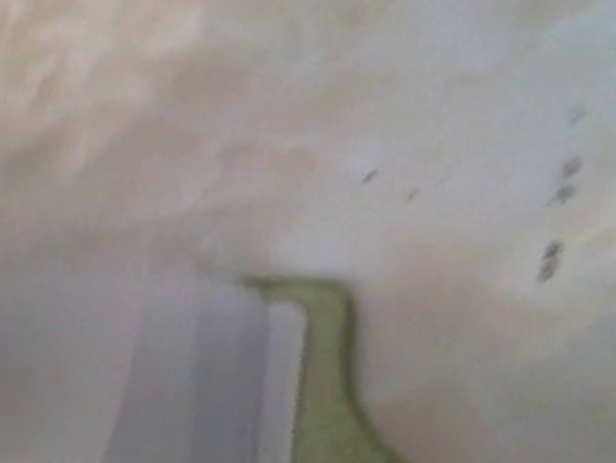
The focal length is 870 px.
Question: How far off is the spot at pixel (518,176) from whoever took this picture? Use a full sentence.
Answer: The spot at pixel (518,176) has a depth from the camera of 5.9 inches.

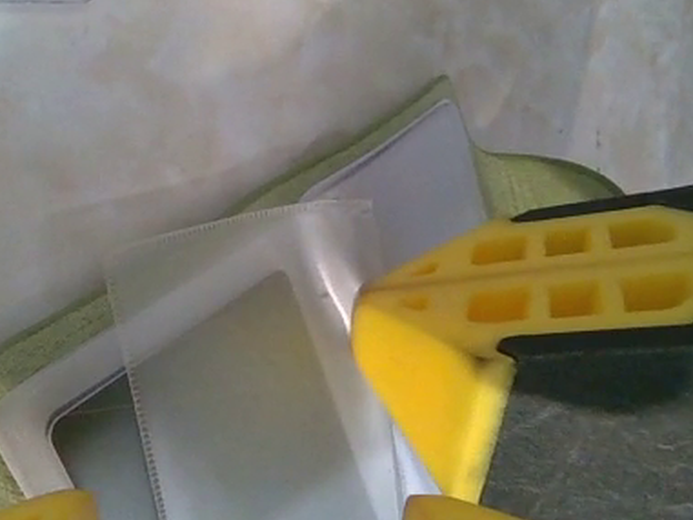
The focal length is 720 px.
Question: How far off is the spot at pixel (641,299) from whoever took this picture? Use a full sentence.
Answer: The spot at pixel (641,299) has a depth from the camera of 4.7 inches.

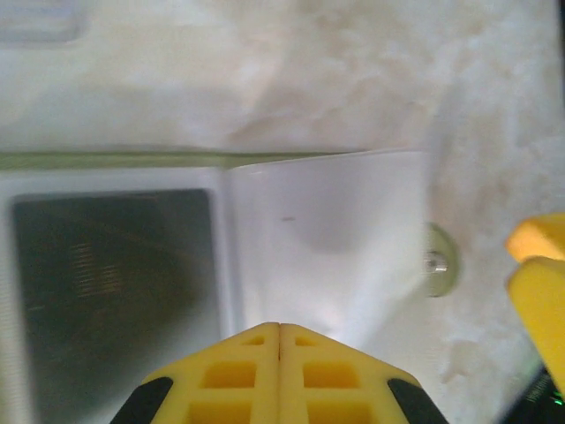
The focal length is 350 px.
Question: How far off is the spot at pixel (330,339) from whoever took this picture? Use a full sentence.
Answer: The spot at pixel (330,339) has a depth from the camera of 3.1 inches.

